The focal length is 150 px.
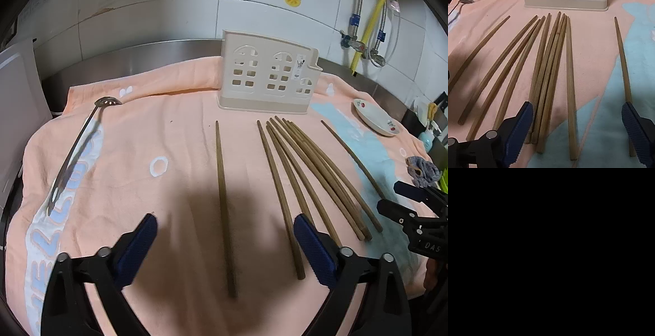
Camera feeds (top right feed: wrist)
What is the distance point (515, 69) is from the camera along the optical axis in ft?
0.689

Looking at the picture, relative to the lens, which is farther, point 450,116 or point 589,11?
point 589,11

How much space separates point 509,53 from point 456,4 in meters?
0.320

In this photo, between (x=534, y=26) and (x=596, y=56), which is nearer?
(x=596, y=56)

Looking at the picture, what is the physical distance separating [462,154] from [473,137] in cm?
11.0

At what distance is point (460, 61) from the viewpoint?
0.814 feet

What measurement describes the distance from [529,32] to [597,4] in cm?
14.5

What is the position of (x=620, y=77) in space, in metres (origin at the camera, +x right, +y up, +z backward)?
(0.086, 0.006, -0.181)

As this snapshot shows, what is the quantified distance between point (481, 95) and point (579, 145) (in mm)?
141

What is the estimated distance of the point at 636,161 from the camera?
4.75 inches

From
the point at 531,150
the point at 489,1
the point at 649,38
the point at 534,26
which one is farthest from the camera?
the point at 489,1

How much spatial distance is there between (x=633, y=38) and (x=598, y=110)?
0.463 feet

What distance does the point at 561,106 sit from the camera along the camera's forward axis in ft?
0.568

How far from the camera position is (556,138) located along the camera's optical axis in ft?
0.500

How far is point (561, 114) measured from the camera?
167 mm

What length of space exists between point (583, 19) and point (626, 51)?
10.6 cm

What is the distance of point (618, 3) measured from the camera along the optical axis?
290 millimetres

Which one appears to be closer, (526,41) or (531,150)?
(531,150)

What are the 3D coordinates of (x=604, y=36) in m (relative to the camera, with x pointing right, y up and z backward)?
(0.084, 0.076, -0.230)

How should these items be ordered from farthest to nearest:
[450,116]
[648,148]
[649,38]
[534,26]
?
[534,26], [649,38], [450,116], [648,148]

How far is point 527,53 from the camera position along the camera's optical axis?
0.749 ft

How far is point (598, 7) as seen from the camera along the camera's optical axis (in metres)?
0.272

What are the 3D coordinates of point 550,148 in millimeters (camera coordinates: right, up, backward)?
(-3, -65, -147)
